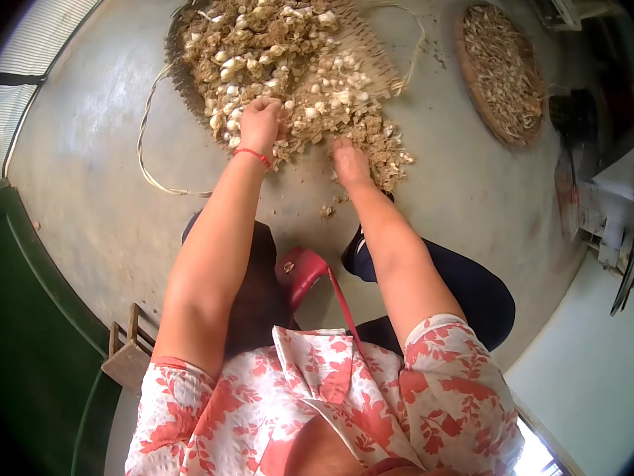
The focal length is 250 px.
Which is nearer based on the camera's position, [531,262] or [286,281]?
[286,281]

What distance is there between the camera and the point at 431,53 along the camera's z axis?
48.9 cm

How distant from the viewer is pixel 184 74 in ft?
1.19

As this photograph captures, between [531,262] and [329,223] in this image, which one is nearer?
[329,223]

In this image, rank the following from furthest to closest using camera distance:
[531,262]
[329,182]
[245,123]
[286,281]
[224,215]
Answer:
[531,262], [329,182], [286,281], [245,123], [224,215]

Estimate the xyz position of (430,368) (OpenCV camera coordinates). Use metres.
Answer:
(0.105, 0.122, 0.186)

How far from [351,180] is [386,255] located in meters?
0.22

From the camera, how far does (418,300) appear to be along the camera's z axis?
0.809ft

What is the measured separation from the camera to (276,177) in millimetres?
551

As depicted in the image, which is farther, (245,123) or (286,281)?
(286,281)

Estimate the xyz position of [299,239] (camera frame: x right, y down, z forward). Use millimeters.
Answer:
(-44, 4, 622)

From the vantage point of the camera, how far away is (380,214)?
362 mm

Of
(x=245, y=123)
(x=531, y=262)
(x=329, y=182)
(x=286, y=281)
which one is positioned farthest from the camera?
(x=531, y=262)

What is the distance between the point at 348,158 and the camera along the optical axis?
0.47 m

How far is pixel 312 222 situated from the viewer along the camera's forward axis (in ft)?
2.00

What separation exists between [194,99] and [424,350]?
0.54 m

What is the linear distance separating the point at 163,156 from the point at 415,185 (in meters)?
0.66

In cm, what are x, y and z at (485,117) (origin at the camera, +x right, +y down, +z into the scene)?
(49.4, -35.9, 53.0)

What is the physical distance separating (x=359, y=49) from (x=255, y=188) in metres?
0.42

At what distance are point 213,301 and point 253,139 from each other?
20.9cm

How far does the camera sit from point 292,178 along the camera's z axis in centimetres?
56.1

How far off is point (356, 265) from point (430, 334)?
1.202 ft

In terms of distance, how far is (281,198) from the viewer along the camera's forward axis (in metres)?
0.57
